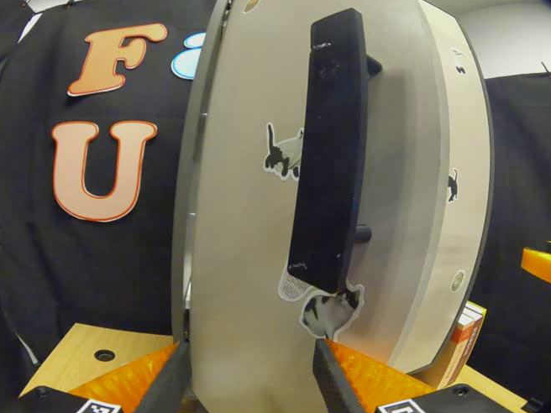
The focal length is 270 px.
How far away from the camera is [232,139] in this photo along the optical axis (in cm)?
25.9

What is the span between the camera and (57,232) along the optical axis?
594 mm

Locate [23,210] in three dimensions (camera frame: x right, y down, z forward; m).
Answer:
(-0.737, -0.005, 0.528)

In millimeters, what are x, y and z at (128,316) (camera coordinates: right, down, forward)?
(-458, 390, 682)

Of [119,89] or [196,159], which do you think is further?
[119,89]

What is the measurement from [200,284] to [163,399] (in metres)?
0.228

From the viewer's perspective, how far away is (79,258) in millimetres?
622

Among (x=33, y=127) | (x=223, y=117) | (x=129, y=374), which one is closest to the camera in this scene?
(x=129, y=374)

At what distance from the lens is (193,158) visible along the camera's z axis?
304mm

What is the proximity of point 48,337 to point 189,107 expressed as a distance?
38.59 inches

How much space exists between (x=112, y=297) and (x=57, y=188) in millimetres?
409

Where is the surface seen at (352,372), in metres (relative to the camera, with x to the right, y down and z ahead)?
(0.038, 0.086, 0.098)

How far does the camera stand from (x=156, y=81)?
2.064ft

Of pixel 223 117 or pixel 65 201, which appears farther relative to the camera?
pixel 65 201

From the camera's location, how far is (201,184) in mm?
305

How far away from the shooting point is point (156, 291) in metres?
0.700

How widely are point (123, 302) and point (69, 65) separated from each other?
2.887ft

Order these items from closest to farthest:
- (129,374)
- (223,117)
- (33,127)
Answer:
(129,374), (223,117), (33,127)

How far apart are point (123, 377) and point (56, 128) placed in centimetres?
80.2

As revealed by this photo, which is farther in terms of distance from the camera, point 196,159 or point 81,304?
point 81,304

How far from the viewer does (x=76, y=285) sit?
0.626 meters

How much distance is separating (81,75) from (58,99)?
0.351ft

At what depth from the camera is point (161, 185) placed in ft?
2.184
